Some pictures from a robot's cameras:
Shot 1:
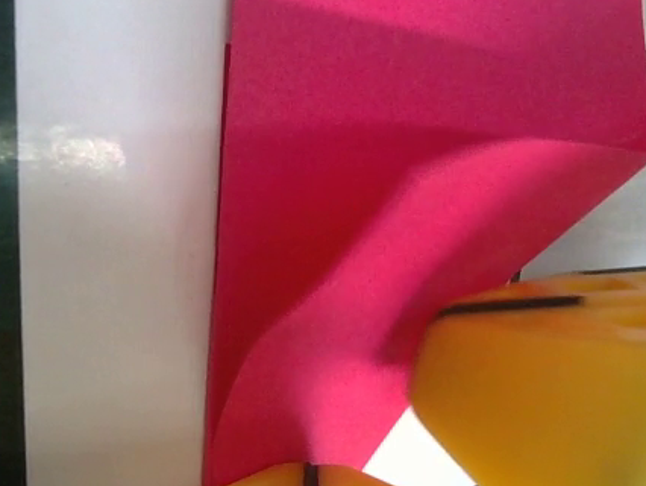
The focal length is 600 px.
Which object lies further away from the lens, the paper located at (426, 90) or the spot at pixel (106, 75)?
The paper located at (426, 90) lies farther out.
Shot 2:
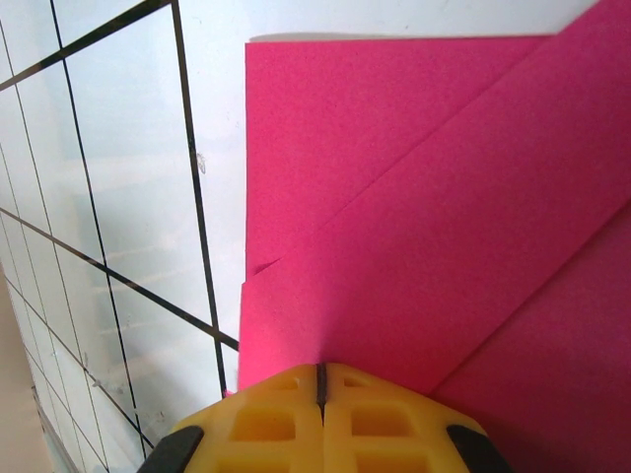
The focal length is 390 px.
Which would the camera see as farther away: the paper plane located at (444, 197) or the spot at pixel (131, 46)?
Looks like the spot at pixel (131, 46).
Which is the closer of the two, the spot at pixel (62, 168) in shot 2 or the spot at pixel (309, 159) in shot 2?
I'd say the spot at pixel (309, 159) in shot 2.
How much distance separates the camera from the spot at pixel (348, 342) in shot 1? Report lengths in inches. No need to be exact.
Depth: 4 inches.
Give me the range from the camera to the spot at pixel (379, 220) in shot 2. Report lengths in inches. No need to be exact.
Roughly 3 inches.
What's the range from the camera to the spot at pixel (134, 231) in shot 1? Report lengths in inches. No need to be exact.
3 inches, roughly.
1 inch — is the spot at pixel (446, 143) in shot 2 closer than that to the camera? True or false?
False
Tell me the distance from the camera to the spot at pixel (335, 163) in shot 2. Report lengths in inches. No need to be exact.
3 inches, roughly.
